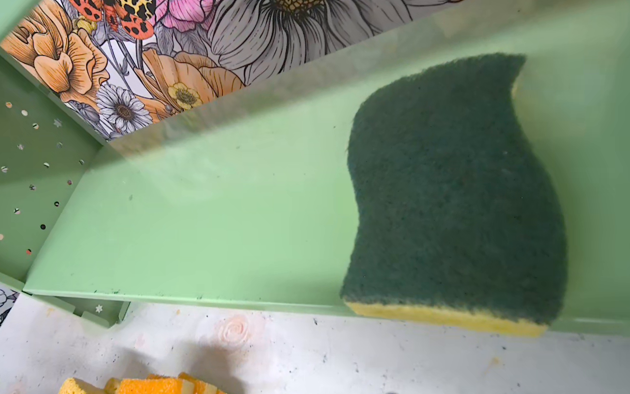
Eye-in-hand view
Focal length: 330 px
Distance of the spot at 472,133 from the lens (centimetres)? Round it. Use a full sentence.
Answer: In this image, the depth of the spot at 472,133 is roughly 15 cm.
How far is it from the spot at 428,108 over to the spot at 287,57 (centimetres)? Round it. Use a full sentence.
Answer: A string stretched from the spot at 428,108 to the spot at 287,57 would measure 37 cm.
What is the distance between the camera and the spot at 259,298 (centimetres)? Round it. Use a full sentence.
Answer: Seen from the camera, the spot at 259,298 lies at a depth of 17 cm.
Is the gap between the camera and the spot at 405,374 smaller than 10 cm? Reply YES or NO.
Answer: NO
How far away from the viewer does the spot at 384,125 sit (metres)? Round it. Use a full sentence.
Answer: The range from the camera to the spot at 384,125 is 0.17 m.
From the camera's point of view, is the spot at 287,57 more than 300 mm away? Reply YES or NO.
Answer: YES
